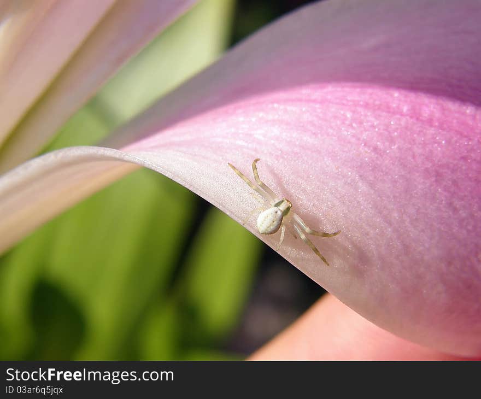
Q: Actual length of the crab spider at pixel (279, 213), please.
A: 13 millimeters.
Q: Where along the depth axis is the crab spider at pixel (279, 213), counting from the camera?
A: 79 millimeters.
